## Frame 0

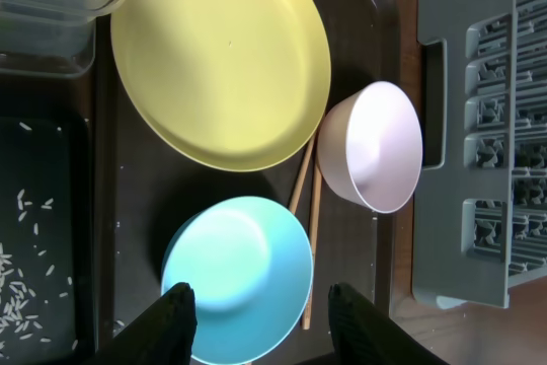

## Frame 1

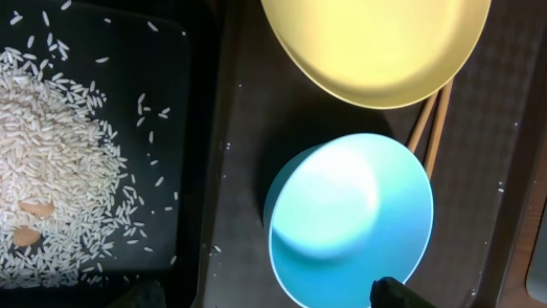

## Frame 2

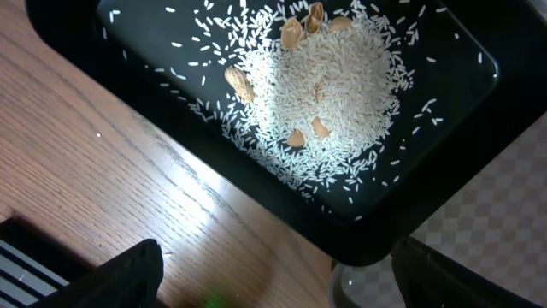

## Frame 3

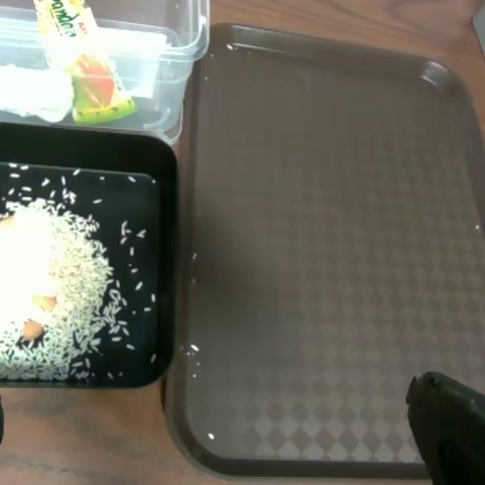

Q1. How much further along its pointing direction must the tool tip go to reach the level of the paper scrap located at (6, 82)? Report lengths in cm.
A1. Approximately 28.1 cm

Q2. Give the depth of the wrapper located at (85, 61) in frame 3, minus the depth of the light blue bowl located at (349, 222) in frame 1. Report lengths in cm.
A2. 4.7 cm

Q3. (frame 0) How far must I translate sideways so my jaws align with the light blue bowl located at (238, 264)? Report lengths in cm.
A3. Left: 1.7 cm

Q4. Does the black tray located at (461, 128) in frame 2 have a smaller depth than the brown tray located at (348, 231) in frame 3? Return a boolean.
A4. True

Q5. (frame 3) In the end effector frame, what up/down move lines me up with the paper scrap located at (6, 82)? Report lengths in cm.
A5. Up: 3.6 cm

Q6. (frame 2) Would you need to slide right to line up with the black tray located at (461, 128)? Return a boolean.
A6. True

